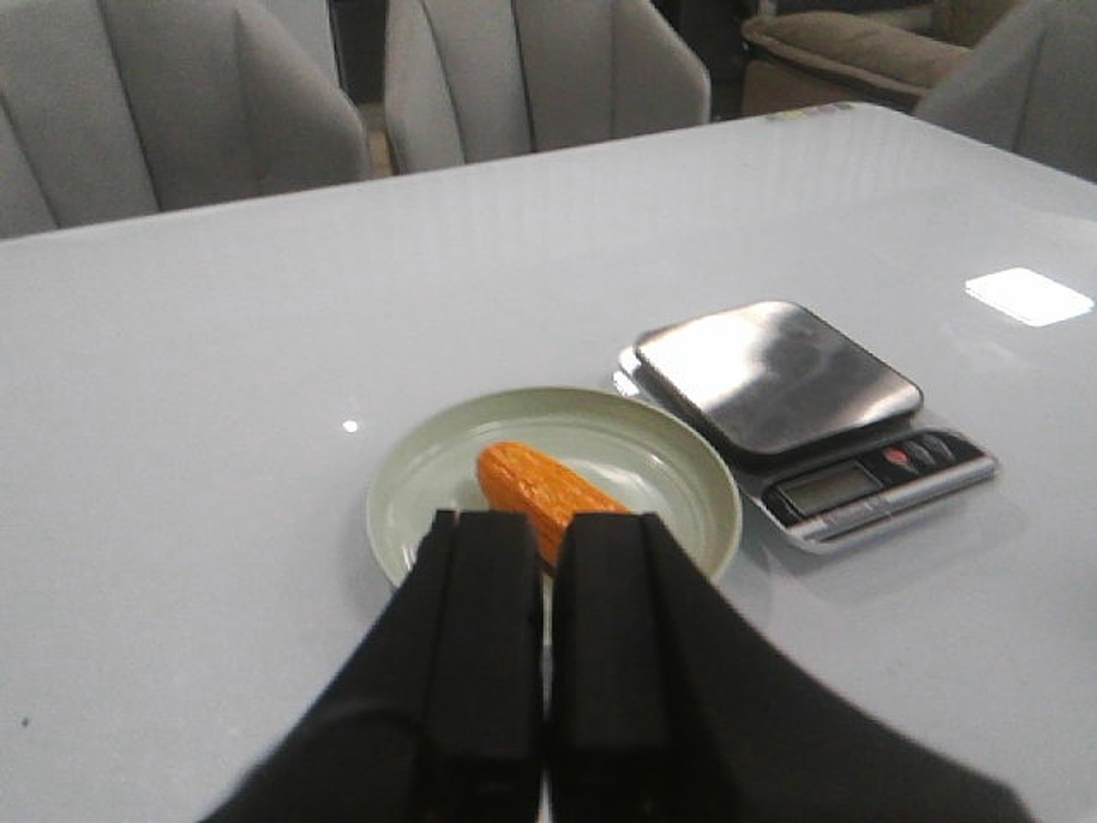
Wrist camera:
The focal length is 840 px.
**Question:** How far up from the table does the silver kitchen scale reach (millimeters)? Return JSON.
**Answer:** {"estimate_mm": 40}

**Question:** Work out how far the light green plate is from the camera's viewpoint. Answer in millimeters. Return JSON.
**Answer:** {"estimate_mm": 497}

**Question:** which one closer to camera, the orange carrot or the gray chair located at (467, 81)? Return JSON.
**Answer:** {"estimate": "orange carrot"}

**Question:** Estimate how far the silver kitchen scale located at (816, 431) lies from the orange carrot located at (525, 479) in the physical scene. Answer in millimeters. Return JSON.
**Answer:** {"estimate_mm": 172}

